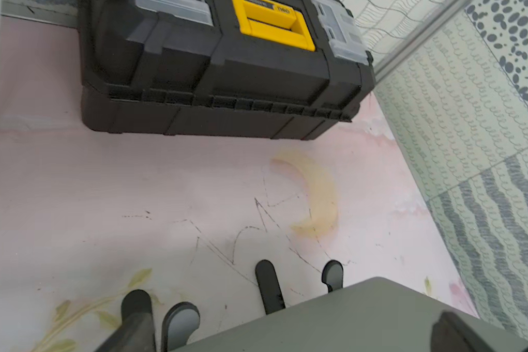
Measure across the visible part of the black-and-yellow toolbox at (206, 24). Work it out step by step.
Actual size ≈ 39.0 cm
Edges: (78, 20), (357, 30)
Size in the image = √((357 − 78)² + (30 − 20)²) = 279 px
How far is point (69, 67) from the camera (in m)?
0.459
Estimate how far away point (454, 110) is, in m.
0.815
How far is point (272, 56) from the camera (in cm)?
42.9
